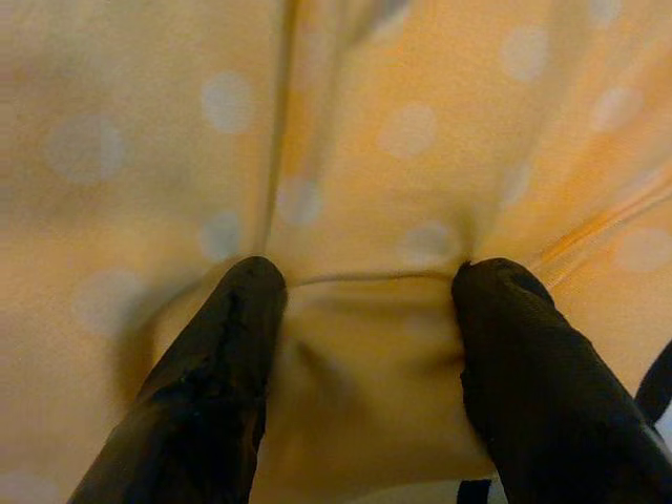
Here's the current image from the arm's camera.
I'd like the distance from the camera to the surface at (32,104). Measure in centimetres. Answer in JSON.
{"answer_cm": 7.2}
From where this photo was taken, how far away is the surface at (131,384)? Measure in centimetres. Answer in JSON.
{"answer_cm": 8.8}
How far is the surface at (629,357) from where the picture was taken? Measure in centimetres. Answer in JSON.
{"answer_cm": 10.1}
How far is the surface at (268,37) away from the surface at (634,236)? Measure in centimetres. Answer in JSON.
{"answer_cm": 9.1}
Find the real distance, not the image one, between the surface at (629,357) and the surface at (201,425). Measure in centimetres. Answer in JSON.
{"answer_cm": 9.8}
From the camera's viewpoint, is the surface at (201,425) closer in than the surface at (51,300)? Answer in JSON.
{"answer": true}
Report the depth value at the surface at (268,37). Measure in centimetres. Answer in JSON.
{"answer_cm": 7.7}
